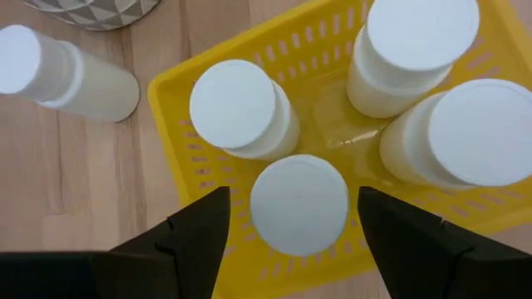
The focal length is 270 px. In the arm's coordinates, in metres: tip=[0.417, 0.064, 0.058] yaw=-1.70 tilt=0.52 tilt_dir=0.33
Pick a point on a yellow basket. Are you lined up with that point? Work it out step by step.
Yellow basket: pixel (179, 153)
Where the gripper would land: (293, 196)
Gap right in the picture ~ -0.053 m
Gap up in the picture ~ 0.018 m
Picture right, in the arm's axes = (cos(yaw), sin(yaw)) = (cos(-1.70), sin(-1.70)) = (-0.129, -0.992)
Picture up, in the arm's axes = (-sin(yaw), cos(yaw)) = (0.992, -0.129)
Move = gap right * picture right + gap up * picture up = -0.053 * (-0.129, -0.992) + 0.018 * (0.992, -0.129) = (0.025, 0.050) m
Target = tip + move = (0.417, 0.064) + (0.025, 0.050) = (0.442, 0.114) m
Distance to move = sqrt(0.025**2 + 0.050**2) = 0.056 m
Lined up (within 0.02 m)? 0.056 >= 0.02, so no
